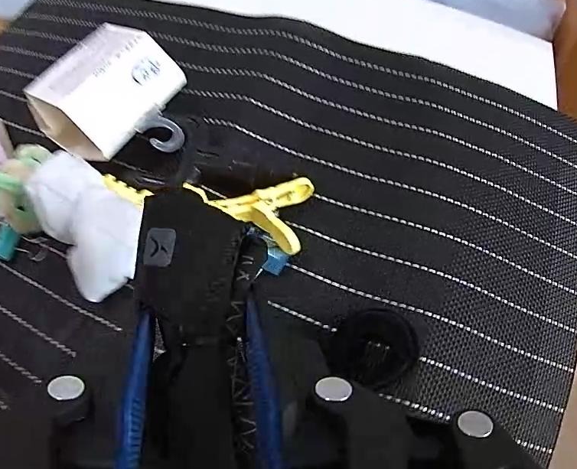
Ranking the point at x=211, y=453 and the black sock at pixel x=194, y=254 by distance from the camera, which comes out farther?
the black sock at pixel x=194, y=254
The point at x=511, y=415 further away than the point at x=193, y=83? (yes/no)
no
The striped black mat at pixel x=423, y=177 from the black sock at pixel x=194, y=254, distance?
15.5cm
